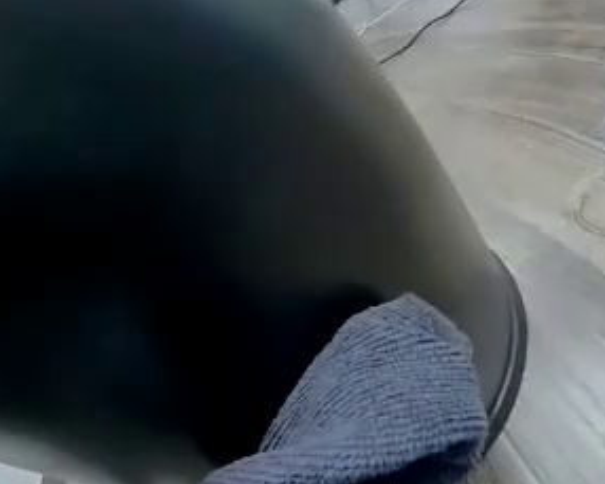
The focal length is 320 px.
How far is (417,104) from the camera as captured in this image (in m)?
0.420

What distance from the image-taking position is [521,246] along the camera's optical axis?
0.184 metres

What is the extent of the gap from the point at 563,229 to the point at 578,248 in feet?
0.063

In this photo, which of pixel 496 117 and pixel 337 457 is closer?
pixel 337 457

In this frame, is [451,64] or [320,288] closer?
[320,288]

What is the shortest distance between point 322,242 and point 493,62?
432 millimetres

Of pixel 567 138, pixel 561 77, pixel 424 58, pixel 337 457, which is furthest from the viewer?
pixel 424 58

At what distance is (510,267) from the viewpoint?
0.181 m

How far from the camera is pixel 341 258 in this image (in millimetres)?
90

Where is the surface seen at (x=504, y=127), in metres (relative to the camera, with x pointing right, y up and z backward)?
(0.182, 0.119, -0.269)

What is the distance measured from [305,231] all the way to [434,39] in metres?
0.655

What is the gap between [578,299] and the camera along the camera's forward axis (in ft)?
0.442

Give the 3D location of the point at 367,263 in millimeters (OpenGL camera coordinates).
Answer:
(19, -6, -94)

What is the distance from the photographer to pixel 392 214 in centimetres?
9.9

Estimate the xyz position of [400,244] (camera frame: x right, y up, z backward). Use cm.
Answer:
(3.1, 0.0, -9.9)

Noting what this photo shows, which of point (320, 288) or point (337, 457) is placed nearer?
point (337, 457)

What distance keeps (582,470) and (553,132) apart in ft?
0.850

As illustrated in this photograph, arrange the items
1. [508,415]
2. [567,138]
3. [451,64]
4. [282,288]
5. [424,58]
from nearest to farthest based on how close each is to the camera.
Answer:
1. [282,288]
2. [508,415]
3. [567,138]
4. [451,64]
5. [424,58]

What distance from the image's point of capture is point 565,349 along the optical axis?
124 millimetres

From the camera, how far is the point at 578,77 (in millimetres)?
241

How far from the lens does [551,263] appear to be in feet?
0.526

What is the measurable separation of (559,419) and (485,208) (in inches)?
6.59

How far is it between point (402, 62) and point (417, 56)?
0.034 metres
